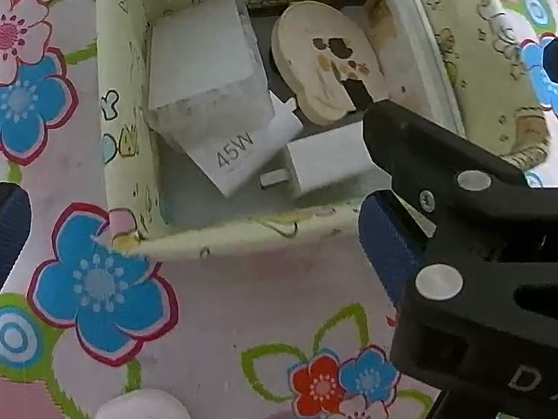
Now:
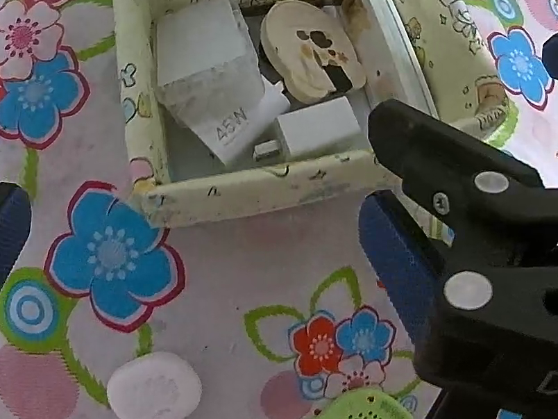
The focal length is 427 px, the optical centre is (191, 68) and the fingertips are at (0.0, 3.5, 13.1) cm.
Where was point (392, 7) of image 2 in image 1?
[422, 14]
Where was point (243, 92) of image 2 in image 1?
[250, 114]
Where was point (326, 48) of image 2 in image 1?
[346, 59]
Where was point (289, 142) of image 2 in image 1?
[299, 174]
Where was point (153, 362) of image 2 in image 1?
[142, 400]
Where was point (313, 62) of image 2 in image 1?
[330, 75]
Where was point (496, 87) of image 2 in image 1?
[539, 122]
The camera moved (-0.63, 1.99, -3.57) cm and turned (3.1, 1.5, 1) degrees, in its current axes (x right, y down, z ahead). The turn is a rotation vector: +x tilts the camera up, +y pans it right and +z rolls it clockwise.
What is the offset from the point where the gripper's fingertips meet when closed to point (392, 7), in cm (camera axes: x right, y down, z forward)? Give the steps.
Match in image 1: (422, 14)
Lens distortion: large, but it mostly cancels out here
With the camera's turn undone = (422, 14) rotated by (-3.1, -1.5, -1) degrees = (406, 34)
Shift in y = 34 − 7 = 27 px
Pixels from centre = 34 − 68 = -34 px
Depth = (focal length × move down − pixels from centre × move ahead) ÷ shift = (427 × 1.99 − (-34) × (-3.57)) ÷ 27 = (849.73 − 121.38) ÷ 27 = 728.35 ÷ 27 = 27.0 cm
Right of the camera ≈ 13.9 cm
Down from the camera ≈ -4.2 cm
Offset = (right, down, depth) − fingertips = (13.9, -4.2, 27.0) − (0.0, 3.5, 13.1) = (13.9, -7.7, 13.9) cm
Between the fingers? no
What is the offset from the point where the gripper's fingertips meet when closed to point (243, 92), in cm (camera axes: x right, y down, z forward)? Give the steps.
Match in image 1: (250, 114)
Lens distortion: small
With the camera's turn undone = (250, 114) rotated by (-3.1, -1.5, -1) degrees = (240, 136)
Shift in y = 136 − 92 = 44 px
Pixels from centre = 136 − 68 = 68 px
Depth = (focal length × move down − pixels from centre × move ahead) ÷ shift = (427 × 1.99 − 68 × (-3.57)) ÷ 44 = (849.73 − (-242.76)) ÷ 44 = 1092.49 ÷ 44 = 24.8 cm
Right of the camera = (x − centre x) × depth ÷ focal length = (243 − 191) × 24.8 ÷ 427 = 3.0 cm
Down from the camera = (y − centre y) × depth ÷ focal length = (92 − 68) × 24.8 ÷ 427 = 1.4 cm
Offset = (right, down, depth) − fingertips = (3.0, 1.4, 24.8) − (0.0, 3.5, 13.1) = (3.0, -2.1, 11.7) cm
Between the fingers? no
